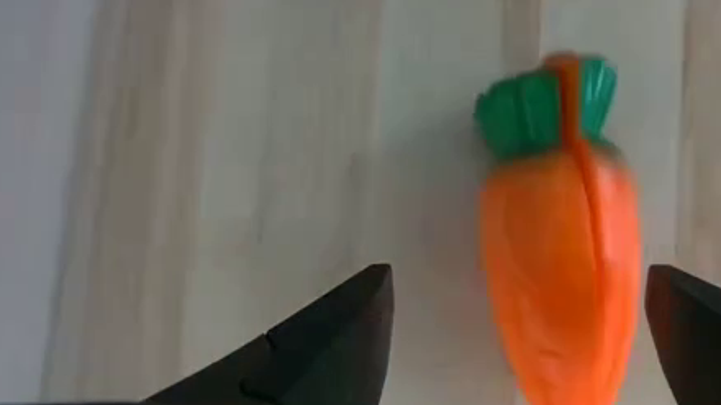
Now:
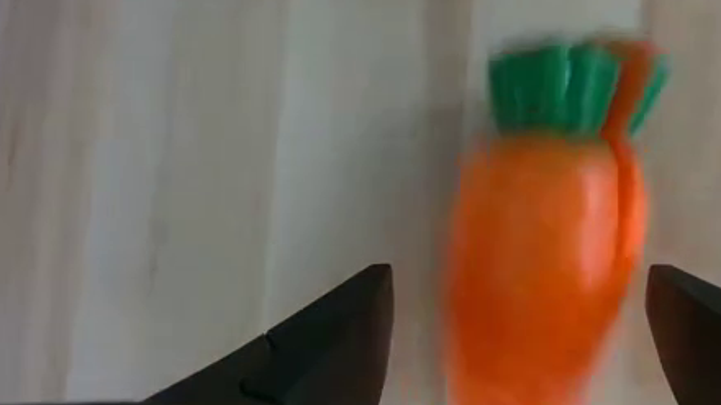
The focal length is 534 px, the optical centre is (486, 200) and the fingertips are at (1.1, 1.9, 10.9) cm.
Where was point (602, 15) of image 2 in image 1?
[650, 24]
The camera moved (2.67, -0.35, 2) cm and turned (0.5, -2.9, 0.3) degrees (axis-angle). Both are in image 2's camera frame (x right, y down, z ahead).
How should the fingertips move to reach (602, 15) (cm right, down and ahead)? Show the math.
Match in image 1: (650, 24)
Lens distortion: small
Corrected for the turn = (650, 24) rotated by (-0.5, 2.9, -0.3) degrees = (679, 25)
Shift in x = 679 - 602 = 77 px
Pixels from centre = 679 - 486 = 193 px
Depth = (focal length · move right - pixels from centre · move ahead) / shift = (534 · 2.67 - 193 · 2) / 77 = (1425.78 - 386) / 77 = 1039.78 / 77 = 13.5 cm
Right of the camera = (x - centre x) · depth / focal length = (602 - 486) · 13.5 / 534 = 2.9 cm
Down from the camera = (y - centre y) · depth / focal length = (15 - 200) · 13.5 / 534 = -4.7 cm
From the fingertips = (right, down, depth) - fingertips = (2.9, -4.7, 13.5) - (1.1, 1.9, 10.9) = (1.8, -6.6, 2.6) cm
Between the fingers? no
